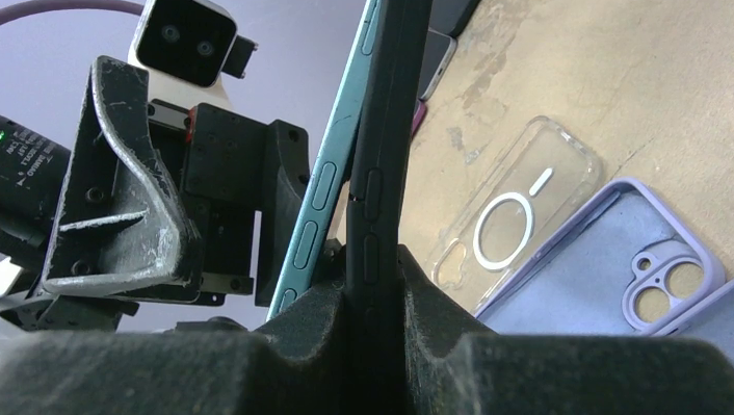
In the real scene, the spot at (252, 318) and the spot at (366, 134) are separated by 66.4 cm, point to point.
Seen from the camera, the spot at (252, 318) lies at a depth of 70.9 cm.
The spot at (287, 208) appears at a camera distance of 20.7 cm.
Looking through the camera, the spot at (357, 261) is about 9.8 cm away.
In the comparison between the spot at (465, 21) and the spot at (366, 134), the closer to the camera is the spot at (366, 134).
